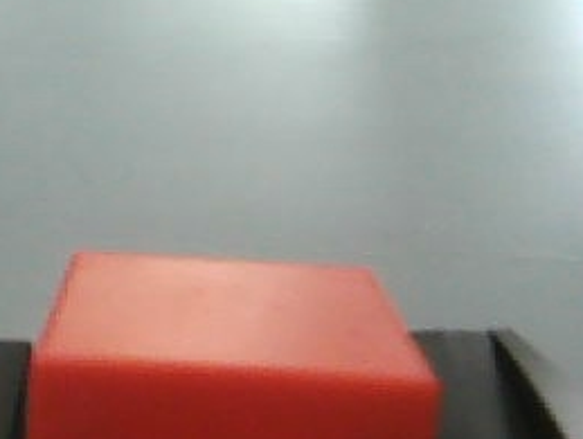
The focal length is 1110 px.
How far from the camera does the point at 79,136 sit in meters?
1.926

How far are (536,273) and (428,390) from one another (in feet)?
5.134

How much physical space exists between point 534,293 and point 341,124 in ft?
1.622

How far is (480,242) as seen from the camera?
1674 mm

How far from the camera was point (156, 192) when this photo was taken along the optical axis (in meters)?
1.793

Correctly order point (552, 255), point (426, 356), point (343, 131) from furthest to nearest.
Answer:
point (343, 131)
point (552, 255)
point (426, 356)

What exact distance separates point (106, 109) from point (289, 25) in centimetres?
43.5

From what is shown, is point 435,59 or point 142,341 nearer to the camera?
point 142,341

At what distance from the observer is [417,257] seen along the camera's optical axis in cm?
165.4

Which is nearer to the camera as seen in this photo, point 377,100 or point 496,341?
point 496,341

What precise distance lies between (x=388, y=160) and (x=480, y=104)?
0.230m

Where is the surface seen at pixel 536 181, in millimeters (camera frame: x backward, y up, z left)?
(-1782, 62, -383)

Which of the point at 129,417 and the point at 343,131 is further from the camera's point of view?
the point at 343,131

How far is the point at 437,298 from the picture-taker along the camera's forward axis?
5.204ft

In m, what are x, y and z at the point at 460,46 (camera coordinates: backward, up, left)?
(-2.110, 0.329, -0.319)

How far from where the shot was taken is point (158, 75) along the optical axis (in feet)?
6.802

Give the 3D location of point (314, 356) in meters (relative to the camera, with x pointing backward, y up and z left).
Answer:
(-0.091, -0.011, -0.002)

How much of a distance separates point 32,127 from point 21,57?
0.840ft

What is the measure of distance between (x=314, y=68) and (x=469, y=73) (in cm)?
28.2

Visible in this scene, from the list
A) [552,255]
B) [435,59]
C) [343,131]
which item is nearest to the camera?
[552,255]

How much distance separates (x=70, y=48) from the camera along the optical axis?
85.44 inches

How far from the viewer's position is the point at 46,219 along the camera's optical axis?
1.753 m

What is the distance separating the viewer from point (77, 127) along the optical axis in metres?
1.951
